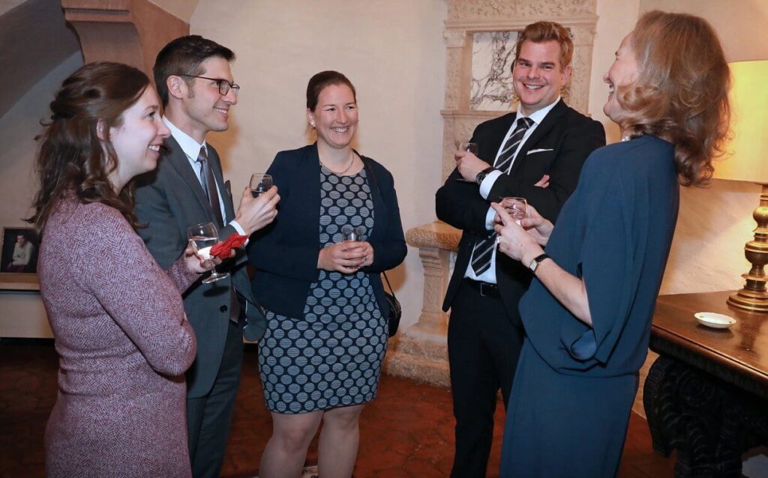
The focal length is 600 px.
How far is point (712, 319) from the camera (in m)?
2.50
